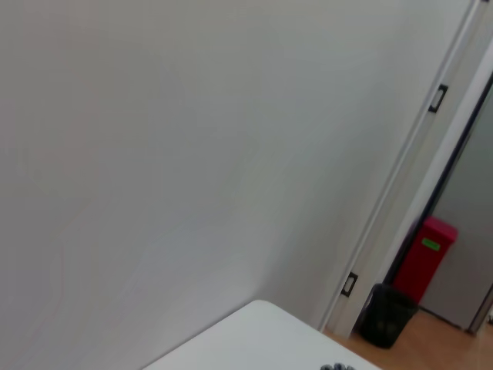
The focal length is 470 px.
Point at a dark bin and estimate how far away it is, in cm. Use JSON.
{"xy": [385, 314], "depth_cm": 242.6}
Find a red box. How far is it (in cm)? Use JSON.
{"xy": [426, 258], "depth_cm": 269.0}
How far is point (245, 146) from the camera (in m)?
0.498
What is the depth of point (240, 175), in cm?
51.7
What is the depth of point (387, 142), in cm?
107.4
